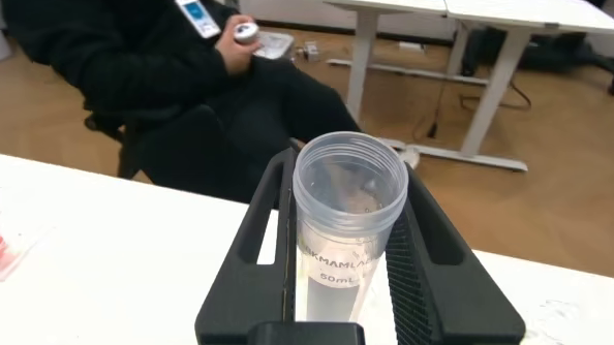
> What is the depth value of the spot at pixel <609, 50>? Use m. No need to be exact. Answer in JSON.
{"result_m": 2.6}
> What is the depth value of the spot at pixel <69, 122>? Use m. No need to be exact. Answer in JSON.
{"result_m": 1.9}
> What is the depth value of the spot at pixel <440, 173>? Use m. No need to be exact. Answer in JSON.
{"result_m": 1.6}
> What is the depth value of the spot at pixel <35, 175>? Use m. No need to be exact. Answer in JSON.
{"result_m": 0.5}
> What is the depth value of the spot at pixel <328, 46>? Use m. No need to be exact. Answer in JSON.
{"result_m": 2.8}
